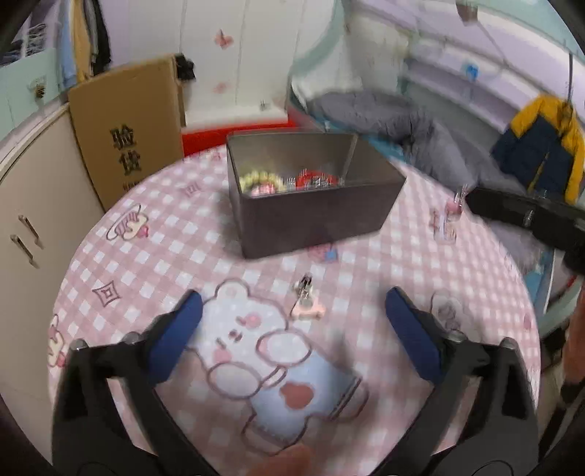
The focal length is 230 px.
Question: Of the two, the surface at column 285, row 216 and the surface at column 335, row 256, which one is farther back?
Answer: the surface at column 335, row 256

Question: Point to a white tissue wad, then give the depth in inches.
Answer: I'd need a view that shows the white tissue wad, and this one doesn't.

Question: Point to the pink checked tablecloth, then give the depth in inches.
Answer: column 153, row 264, 6.4 in

